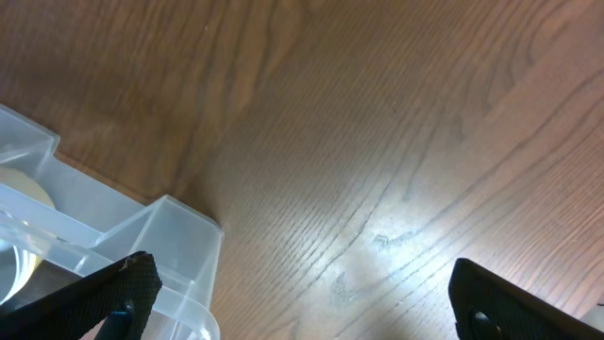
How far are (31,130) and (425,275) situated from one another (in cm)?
40.5

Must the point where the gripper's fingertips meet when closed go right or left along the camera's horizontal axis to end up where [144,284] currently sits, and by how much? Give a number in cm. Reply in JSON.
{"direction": "left", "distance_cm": 4.5}

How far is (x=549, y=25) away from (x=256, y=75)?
0.845 ft

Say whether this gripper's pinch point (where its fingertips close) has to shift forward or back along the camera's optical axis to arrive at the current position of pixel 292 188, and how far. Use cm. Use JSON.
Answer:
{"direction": "forward", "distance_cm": 19.9}

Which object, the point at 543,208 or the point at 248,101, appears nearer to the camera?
the point at 248,101

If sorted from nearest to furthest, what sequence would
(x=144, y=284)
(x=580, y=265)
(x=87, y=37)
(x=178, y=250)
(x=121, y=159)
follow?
1. (x=144, y=284)
2. (x=87, y=37)
3. (x=121, y=159)
4. (x=178, y=250)
5. (x=580, y=265)

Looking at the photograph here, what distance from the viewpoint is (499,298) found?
72 mm

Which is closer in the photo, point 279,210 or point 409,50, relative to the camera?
point 409,50

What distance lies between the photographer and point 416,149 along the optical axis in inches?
11.36

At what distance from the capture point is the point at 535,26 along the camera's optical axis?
0.861ft

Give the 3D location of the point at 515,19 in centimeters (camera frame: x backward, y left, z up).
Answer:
(-26.0, -18.6, 12.8)

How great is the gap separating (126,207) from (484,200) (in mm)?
352

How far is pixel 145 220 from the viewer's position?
0.296 metres

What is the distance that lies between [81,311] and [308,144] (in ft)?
0.756

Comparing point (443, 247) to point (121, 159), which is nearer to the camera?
point (121, 159)

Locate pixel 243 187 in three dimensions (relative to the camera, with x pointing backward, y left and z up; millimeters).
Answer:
(-292, 53, -18)

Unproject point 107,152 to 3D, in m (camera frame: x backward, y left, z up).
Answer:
(-0.277, 0.175, 0.015)

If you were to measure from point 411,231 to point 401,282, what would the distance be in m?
0.062

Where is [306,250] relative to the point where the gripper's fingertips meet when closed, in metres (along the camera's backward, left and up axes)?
(-0.219, -0.007, -0.049)

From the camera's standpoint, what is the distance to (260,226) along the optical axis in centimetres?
30.4

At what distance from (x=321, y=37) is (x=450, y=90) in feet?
0.412

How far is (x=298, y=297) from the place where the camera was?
1.083 feet

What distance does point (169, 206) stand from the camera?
292 mm

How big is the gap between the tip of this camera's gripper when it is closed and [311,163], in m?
0.198

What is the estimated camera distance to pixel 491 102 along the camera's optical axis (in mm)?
279

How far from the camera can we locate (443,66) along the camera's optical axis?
10.57 inches

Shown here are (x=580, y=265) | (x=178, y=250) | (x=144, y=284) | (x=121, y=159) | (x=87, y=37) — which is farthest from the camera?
(x=580, y=265)
